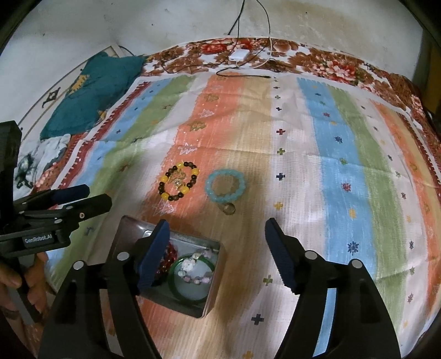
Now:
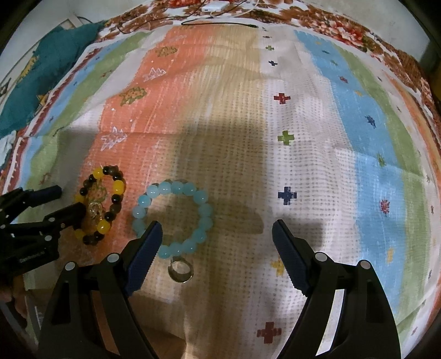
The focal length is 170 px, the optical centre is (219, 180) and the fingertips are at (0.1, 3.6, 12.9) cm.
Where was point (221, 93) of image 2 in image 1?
[248, 129]
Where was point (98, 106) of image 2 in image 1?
[171, 128]
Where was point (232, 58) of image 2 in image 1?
[254, 105]
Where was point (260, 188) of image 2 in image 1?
[268, 172]
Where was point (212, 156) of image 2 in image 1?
[245, 159]
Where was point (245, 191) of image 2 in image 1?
[261, 173]
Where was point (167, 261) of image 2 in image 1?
[221, 205]
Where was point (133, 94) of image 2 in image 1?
[197, 125]
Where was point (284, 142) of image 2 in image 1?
[280, 153]
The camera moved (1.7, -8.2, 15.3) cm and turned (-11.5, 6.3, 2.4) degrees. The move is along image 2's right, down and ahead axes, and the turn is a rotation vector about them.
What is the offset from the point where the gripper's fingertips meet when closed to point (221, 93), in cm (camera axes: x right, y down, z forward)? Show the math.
In image 1: (248, 129)
Lens distortion: small
Without the rotation = (248, 129) rotated by (11.5, -6.3, -2.4) degrees = (228, 89)
Shift in x = 228 - 221 = 7 px, too small to triangulate
Estimated depth ≈ 18.2 cm
Right of the camera ≈ 0.2 cm
Down from the camera ≈ -10.3 cm
Offset = (right, down, depth) - fingertips = (0.2, -10.3, 18.2) - (0.1, 3.6, 12.9) = (0.1, -13.9, 5.3) cm
Would closing now pinch that exact spot? no
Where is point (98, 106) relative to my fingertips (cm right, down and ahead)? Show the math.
In image 1: (171, 128)
Lens distortion: too large to triangulate
Estimated depth ≈ 18.1 cm
Right of the camera ≈ -17.6 cm
Down from the camera ≈ -10.7 cm
Offset = (right, down, depth) - fingertips = (-17.6, -10.7, 18.1) - (0.1, 3.6, 12.9) = (-17.7, -14.3, 5.2) cm
Would closing now pinch that exact spot? no
